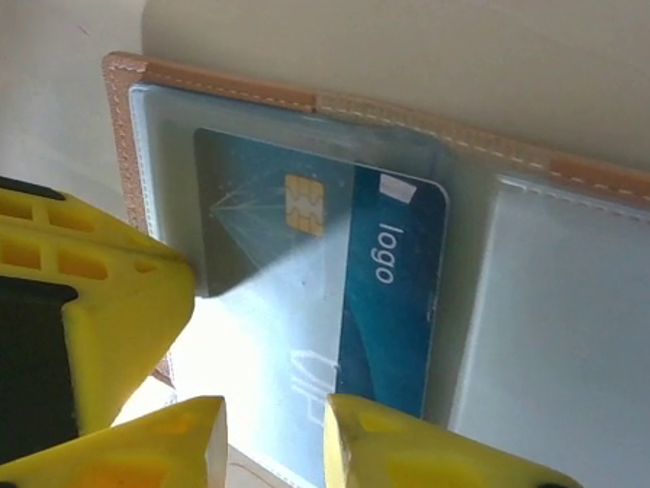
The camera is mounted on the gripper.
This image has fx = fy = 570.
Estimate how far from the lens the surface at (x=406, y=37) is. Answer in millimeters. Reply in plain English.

The estimated depth of the surface at (x=406, y=37) from the camera is 94 mm.

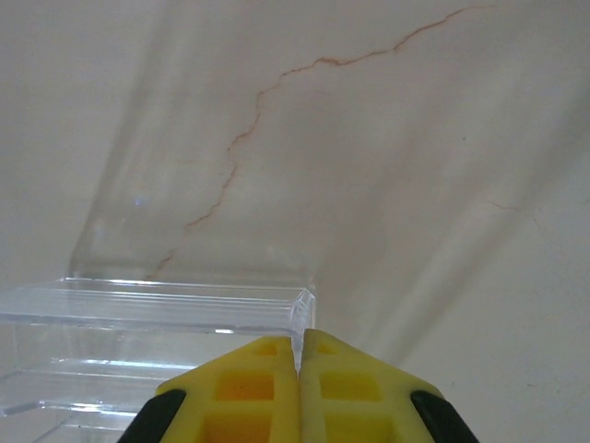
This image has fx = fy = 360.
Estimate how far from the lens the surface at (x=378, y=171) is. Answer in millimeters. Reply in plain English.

The estimated depth of the surface at (x=378, y=171) from the camera is 131 mm.

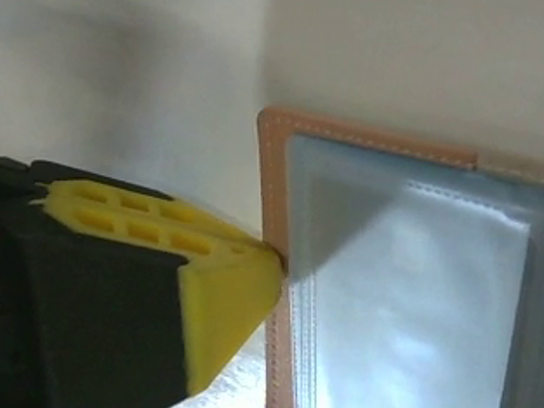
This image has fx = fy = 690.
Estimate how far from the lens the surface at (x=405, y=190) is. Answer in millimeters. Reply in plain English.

The estimated depth of the surface at (x=405, y=190) from the camera is 141 mm.

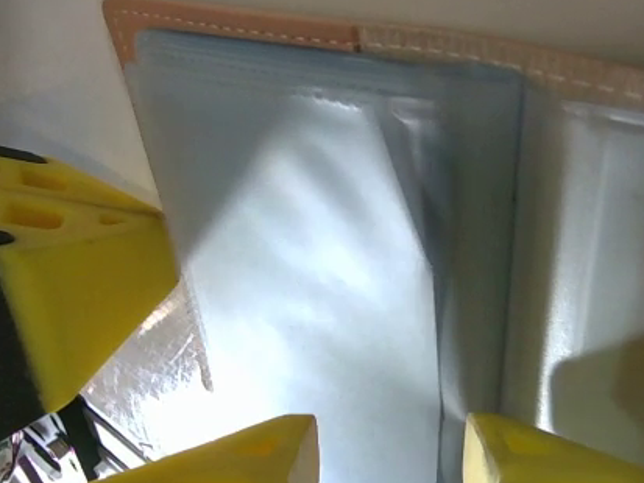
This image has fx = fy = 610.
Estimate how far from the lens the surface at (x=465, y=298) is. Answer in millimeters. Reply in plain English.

The estimated depth of the surface at (x=465, y=298) from the camera is 86 mm.

